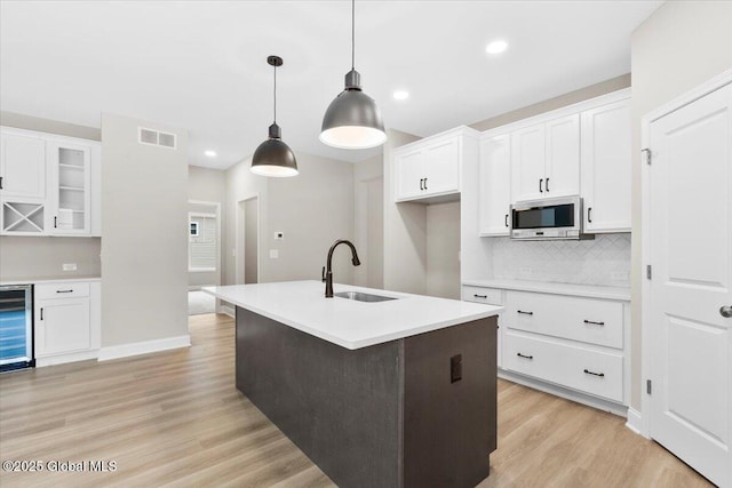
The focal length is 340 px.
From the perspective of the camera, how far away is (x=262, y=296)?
2.33 m

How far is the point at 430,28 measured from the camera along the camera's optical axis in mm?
2334

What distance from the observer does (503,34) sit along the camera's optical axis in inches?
94.3

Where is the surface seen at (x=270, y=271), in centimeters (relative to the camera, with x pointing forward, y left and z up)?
(514, 145, -42)

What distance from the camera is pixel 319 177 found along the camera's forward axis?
18.2 ft

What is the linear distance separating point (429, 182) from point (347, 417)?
2.82 metres

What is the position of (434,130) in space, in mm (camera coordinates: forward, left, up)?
(4359, -876, 1457)

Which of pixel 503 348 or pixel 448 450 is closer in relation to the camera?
pixel 448 450

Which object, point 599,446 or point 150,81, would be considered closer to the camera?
point 599,446

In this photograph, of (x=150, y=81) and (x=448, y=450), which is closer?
(x=448, y=450)

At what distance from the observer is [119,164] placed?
3.87m

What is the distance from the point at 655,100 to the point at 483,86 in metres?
1.35

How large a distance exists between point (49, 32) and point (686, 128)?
164 inches

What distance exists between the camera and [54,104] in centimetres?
357

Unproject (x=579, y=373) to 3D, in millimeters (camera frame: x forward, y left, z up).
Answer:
(2676, -1685, -1021)

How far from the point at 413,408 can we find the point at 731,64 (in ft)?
7.59

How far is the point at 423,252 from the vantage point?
4.71 m

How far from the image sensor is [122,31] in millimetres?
2365

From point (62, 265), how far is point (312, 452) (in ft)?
13.3

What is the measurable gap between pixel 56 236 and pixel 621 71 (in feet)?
19.4

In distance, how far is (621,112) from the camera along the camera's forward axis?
8.79 ft

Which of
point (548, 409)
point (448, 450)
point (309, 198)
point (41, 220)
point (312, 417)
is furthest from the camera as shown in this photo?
point (309, 198)

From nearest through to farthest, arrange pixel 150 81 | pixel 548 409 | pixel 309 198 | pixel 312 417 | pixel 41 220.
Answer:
1. pixel 312 417
2. pixel 548 409
3. pixel 150 81
4. pixel 41 220
5. pixel 309 198
